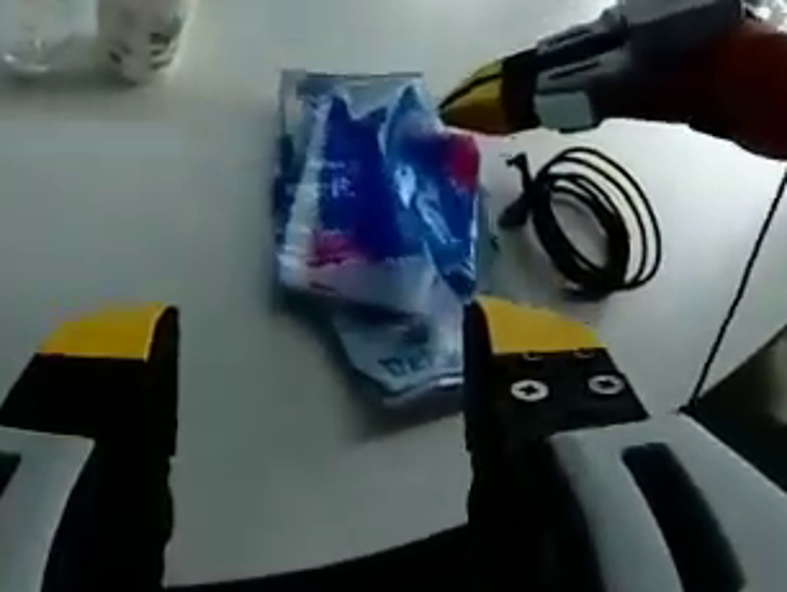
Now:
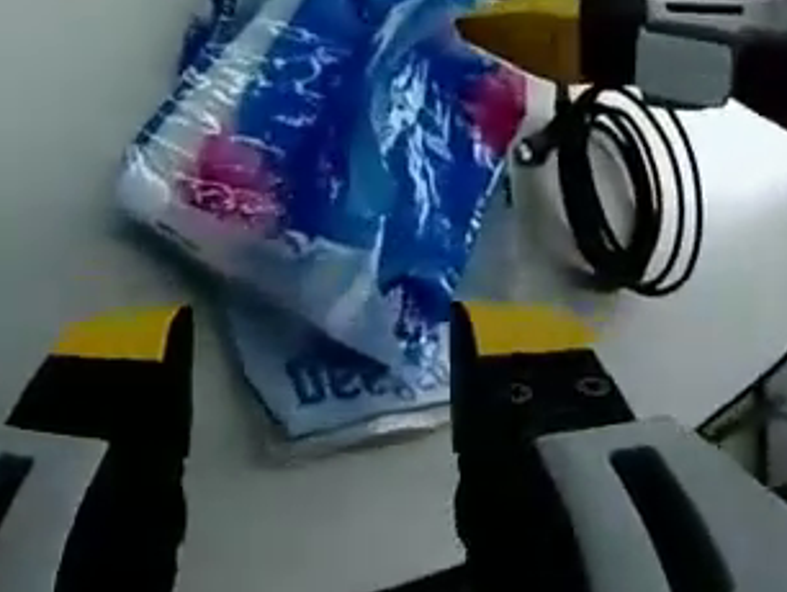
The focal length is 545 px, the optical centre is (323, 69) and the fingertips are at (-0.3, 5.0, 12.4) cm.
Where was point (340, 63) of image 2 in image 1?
[360, 170]
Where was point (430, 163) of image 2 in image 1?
[434, 209]
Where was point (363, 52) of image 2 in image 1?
[373, 159]
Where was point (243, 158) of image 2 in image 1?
[333, 240]
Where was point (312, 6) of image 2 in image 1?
[332, 144]
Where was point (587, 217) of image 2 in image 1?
[562, 250]
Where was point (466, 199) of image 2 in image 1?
[463, 224]
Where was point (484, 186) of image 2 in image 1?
[471, 213]
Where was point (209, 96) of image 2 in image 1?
[300, 216]
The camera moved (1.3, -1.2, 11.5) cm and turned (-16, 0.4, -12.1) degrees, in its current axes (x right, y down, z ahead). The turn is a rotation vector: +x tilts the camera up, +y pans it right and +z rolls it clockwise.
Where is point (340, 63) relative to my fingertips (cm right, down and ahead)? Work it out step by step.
Match in image 1: (360, 170)
Lens distortion: too large to triangulate
Estimated depth ≈ 17.6 cm
Right of the camera = (x - centre x) · depth / focal length = (340 - 323) · 17.6 / 545 = 0.5 cm
Down from the camera = (y - centre y) · depth / focal length = (63 - 69) · 17.6 / 545 = -0.2 cm
Offset = (right, down, depth) - fingertips = (0.5, -0.2, 17.6) - (-0.3, 5.0, 12.4) = (0.8, -5.2, 5.2) cm
Between the fingers? no
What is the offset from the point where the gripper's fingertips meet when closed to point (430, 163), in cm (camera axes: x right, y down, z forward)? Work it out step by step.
Match in image 1: (434, 209)
Lens distortion: too large to triangulate
Estimated depth ≈ 17.3 cm
Right of the camera ≈ 3.5 cm
Down from the camera ≈ 3.1 cm
Offset = (right, down, depth) - fingertips = (3.5, 3.1, 17.3) - (-0.3, 5.0, 12.4) = (3.8, -1.9, 4.9) cm
Between the fingers? no
